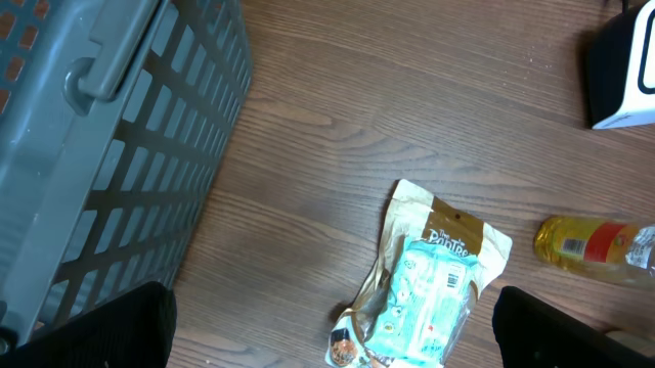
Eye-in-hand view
**Question:** What distance lies between the grey slatted plastic basket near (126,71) and the tips of the gripper, in cm?
**Answer:** Close to 12.6 centimetres.

**Question:** What distance lies between the yellow bottle and the tips of the gripper, in cm?
**Answer:** Close to 33.7 centimetres.

